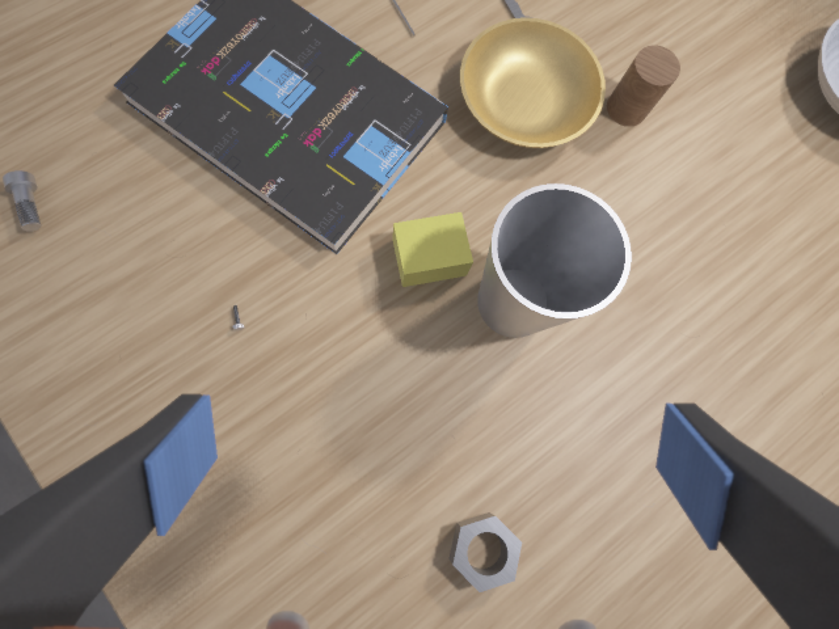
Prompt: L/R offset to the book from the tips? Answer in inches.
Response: 4.2 in to the left

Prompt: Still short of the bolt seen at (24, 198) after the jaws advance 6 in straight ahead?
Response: yes

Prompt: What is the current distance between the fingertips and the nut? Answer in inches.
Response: 9.6 in

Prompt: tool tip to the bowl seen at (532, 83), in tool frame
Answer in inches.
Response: 2.9 in to the right, 4.2 in up and 13.8 in forward

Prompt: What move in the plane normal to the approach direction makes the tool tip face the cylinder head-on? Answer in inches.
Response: 5.6 in to the right and 4.0 in up

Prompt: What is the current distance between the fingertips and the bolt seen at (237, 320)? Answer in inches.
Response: 10.7 in

